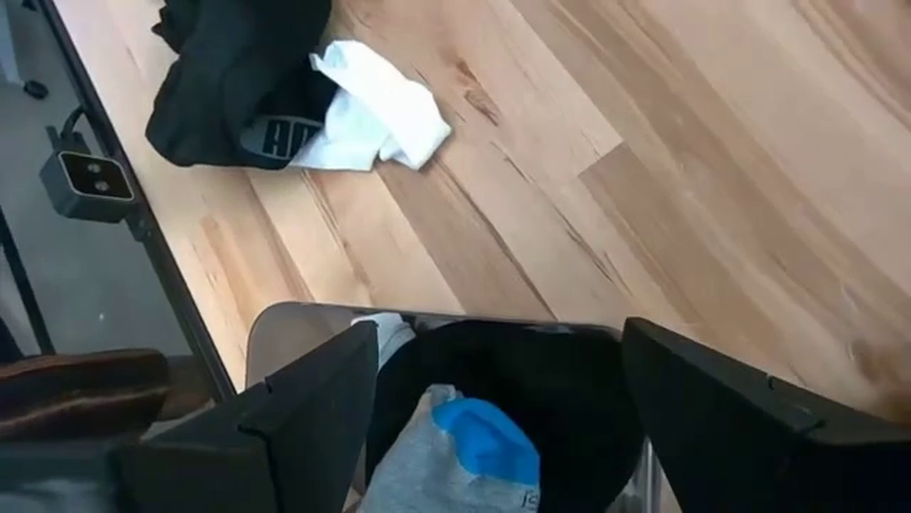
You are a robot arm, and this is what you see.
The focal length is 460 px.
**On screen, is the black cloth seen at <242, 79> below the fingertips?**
no

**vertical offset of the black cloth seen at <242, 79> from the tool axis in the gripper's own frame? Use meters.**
0.059m up

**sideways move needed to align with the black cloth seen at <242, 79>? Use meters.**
0.147m to the left

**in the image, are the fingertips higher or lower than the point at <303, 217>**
lower

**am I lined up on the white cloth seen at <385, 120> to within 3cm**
no

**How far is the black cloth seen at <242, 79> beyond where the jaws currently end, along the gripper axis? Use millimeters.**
204mm

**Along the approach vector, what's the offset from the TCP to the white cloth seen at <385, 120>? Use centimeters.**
20.1cm

